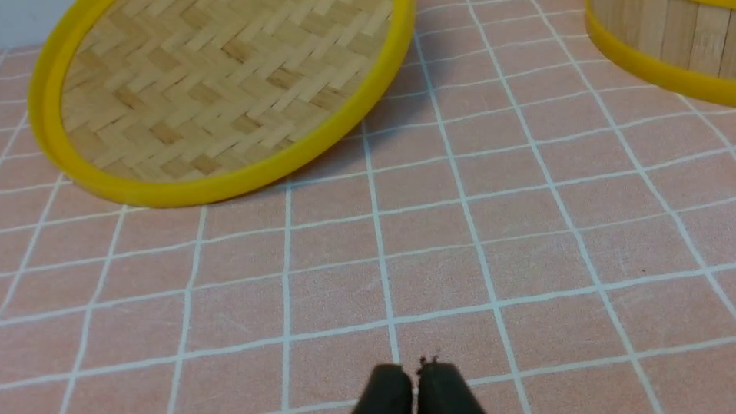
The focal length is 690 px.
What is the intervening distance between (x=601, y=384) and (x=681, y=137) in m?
0.18

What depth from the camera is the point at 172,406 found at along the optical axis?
29.1 cm

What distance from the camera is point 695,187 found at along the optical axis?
1.144 ft

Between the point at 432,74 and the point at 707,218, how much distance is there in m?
0.21

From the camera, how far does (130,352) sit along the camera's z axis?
12.55 inches

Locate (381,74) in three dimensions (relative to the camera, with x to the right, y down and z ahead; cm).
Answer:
(0.8, -7.5, 39.8)

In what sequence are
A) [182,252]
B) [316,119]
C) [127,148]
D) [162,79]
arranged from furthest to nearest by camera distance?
1. [162,79]
2. [127,148]
3. [316,119]
4. [182,252]

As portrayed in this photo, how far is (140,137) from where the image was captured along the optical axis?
1.453 ft

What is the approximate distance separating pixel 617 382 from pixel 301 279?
0.500 ft

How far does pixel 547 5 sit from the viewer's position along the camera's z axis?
53.0 cm

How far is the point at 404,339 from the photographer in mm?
301

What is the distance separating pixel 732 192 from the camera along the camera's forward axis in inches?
13.41

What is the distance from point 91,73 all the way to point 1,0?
0.530 ft

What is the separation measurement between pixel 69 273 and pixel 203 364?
109 mm

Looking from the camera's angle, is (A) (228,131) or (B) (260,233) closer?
(B) (260,233)

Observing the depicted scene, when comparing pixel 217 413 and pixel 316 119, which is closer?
pixel 217 413

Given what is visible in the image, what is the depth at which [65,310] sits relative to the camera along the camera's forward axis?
0.35 meters

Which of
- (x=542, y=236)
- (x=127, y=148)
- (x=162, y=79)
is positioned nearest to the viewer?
(x=542, y=236)

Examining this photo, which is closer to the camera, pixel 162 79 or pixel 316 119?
pixel 316 119

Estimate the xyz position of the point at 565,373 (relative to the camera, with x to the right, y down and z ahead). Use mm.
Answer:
(80, 67, 275)

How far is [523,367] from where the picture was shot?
0.28 m

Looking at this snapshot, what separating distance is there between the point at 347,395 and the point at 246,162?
0.17 metres

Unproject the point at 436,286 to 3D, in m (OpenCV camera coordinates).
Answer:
(0.032, 0.037, 0.322)
